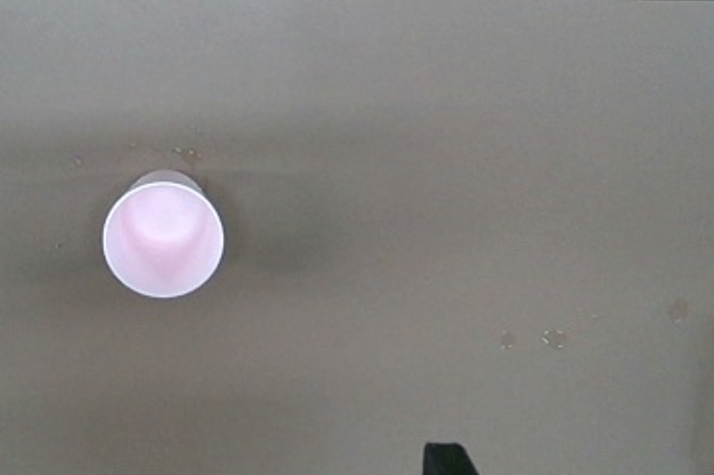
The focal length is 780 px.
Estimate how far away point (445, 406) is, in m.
0.630
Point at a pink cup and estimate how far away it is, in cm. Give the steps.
Location: (164, 230)
Endpoints: (121, 195), (206, 280)
Span in pixels = sqrt((206 - 121)**2 + (280 - 195)**2) = 120 px
Real span ~ 8.1 cm
Depth = focal length * real span / span in pixels = 780 * 8.1 / 120 = 52.6 cm
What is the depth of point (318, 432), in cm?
62.4
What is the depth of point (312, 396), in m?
0.617
